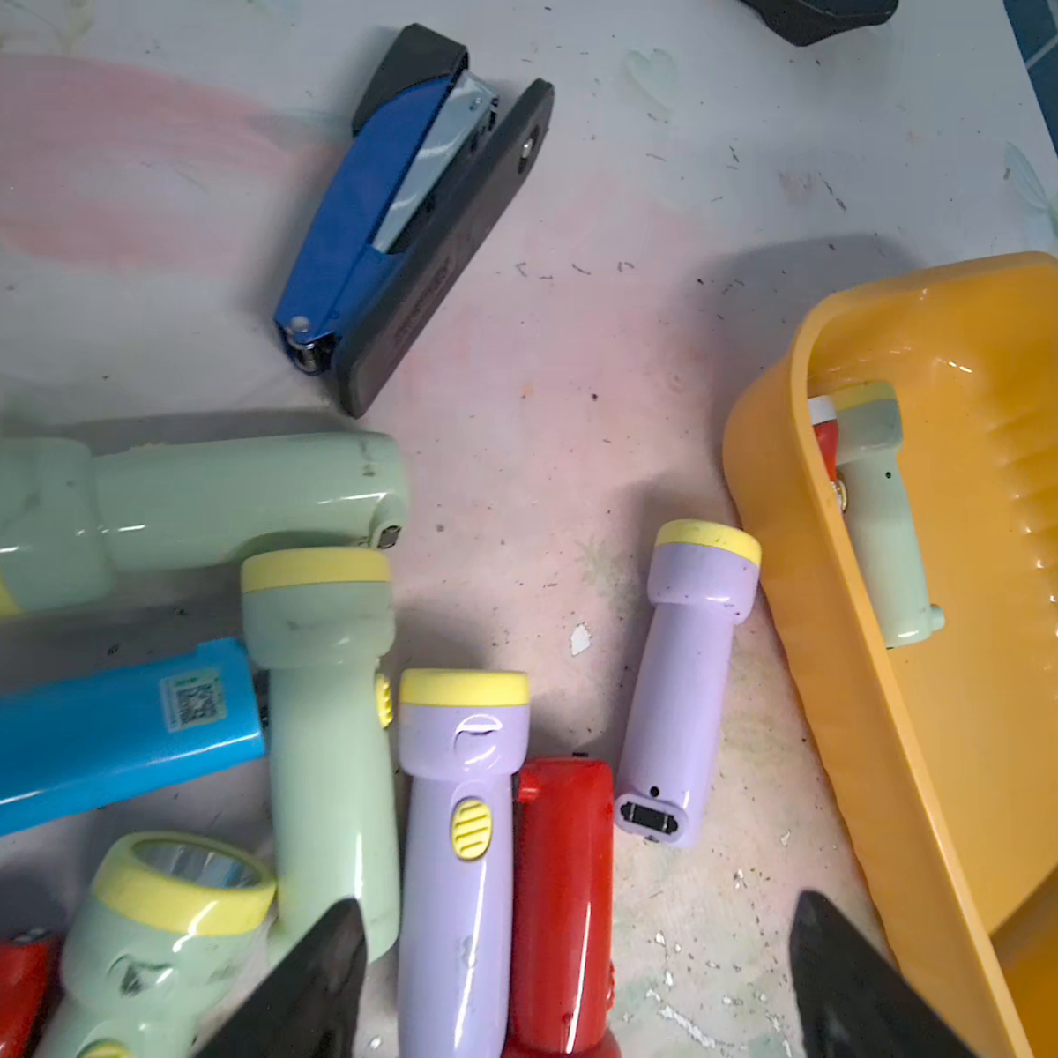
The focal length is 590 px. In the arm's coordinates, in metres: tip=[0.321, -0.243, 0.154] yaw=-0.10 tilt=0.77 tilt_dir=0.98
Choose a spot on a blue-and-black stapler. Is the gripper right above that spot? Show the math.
Blue-and-black stapler: at (435, 167)
Where the gripper would land: (441, 795)
Gap right in the picture ≈ -0.010 m
Gap up in the picture ≈ 0.220 m
Picture right, in the arm's axes = (cos(yaw), sin(yaw)) = (cos(-0.10), sin(-0.10)) = (0.995, -0.100)
Picture up, in the arm's axes = (-sin(yaw), cos(yaw)) = (0.100, 0.995)
Move = gap right · picture right + gap up · picture up = -0.010 · (0.995, -0.100) + 0.220 · (0.100, 0.995) = (0.012, 0.220) m
Goal = tip + move = (0.321, -0.243) + (0.012, 0.220) = (0.333, -0.023) m
Distance to move = √(0.012² + 0.220²) = 0.220 m
Lined up (within 0.02 m)? 0.220 ≥ 0.02, so no
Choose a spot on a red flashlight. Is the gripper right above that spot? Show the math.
Red flashlight: at (564, 853)
Where the gripper would land: (441, 795)
Gap right in the picture ≈ 0.045 m
Gap up in the picture ≈ -0.022 m
Picture right, in the arm's axes = (cos(yaw), sin(yaw)) = (cos(-0.10), sin(-0.10)) = (0.995, -0.100)
Picture up, in the arm's axes = (-sin(yaw), cos(yaw)) = (0.100, 0.995)
Move = gap right · picture right + gap up · picture up = 0.045 · (0.995, -0.100) + (-0.022) · (0.100, 0.995) = (0.043, -0.026) m
Goal = tip + move = (0.321, -0.243) + (0.043, -0.026) = (0.364, -0.269) m
Distance to move = √(0.043² + (-0.026)²) = 0.050 m
Lined up (within 0.02 m)? 0.050 ≥ 0.02, so no
